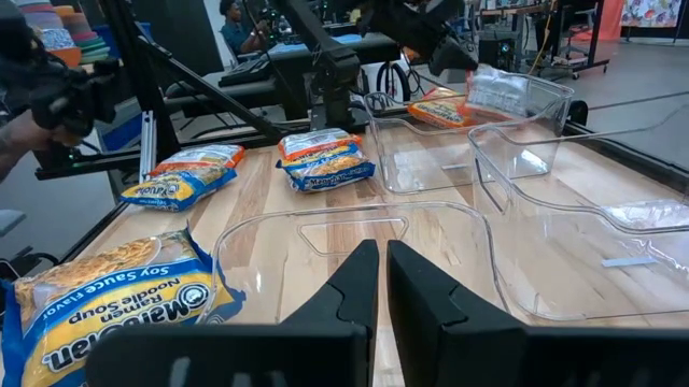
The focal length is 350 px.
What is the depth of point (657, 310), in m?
0.276
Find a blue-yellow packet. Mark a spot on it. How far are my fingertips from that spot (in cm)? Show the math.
Where the fingertips would meet: pixel (383, 255), depth ≈ 10.9 cm
Blue-yellow packet: pixel (173, 189), depth ≈ 54.8 cm
Ahead = object depth - fingertip depth = 54.8 - 10.9 = 43.9 cm
Right of the fingertips ≈ -28.8 cm
Down from the fingertips ≈ -2.9 cm
Distance = √(ahead² + right² + down²) = √(43.9² + (-28.8)² + (-2.9)²) = 52.6 cm
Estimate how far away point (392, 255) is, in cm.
9.3
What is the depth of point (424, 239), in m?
0.389
